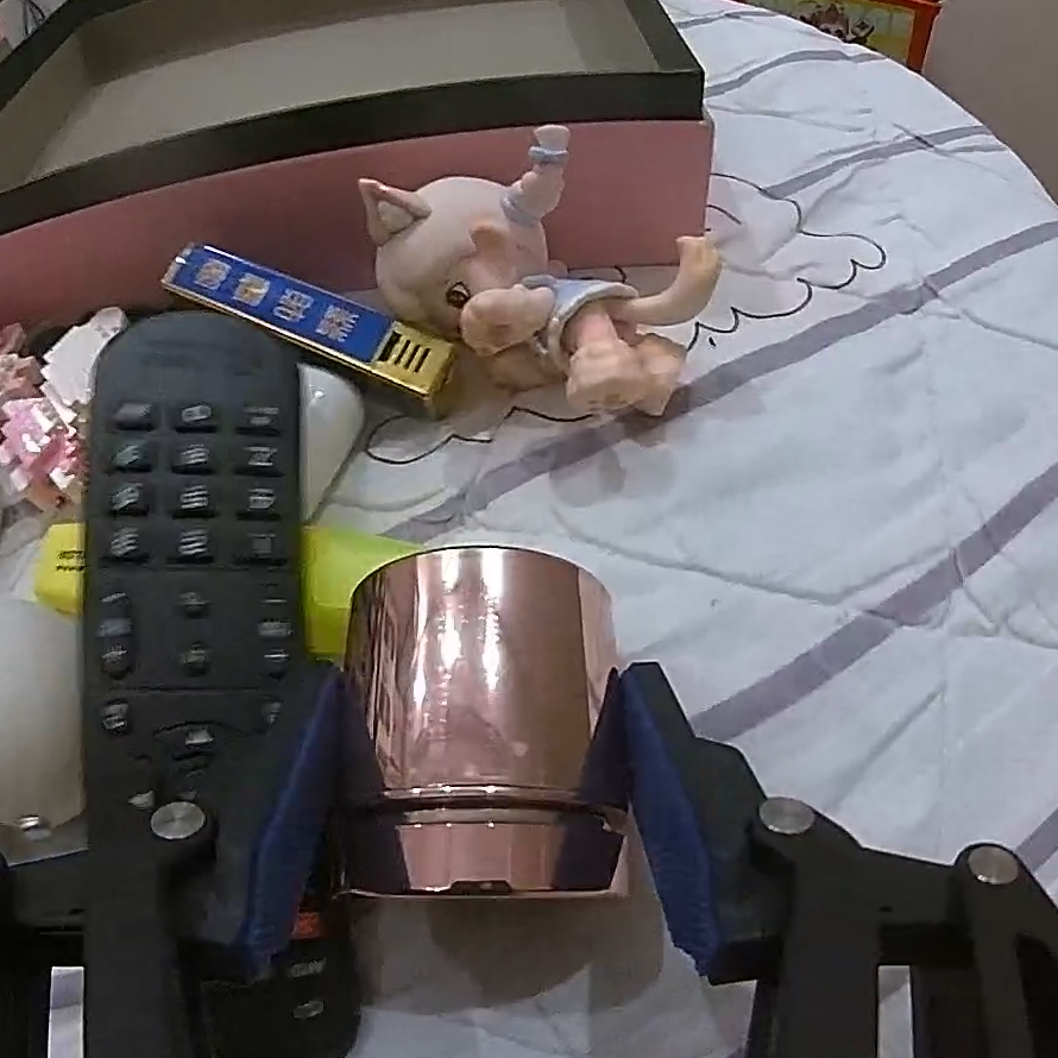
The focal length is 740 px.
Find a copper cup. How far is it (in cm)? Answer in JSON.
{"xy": [485, 731], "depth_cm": 9.3}
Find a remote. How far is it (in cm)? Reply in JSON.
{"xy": [194, 541], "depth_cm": 12.9}
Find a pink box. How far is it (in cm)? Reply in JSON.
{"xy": [301, 208], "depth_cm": 17.6}
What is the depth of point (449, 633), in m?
0.101
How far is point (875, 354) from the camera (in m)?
0.166
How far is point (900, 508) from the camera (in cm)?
14.2
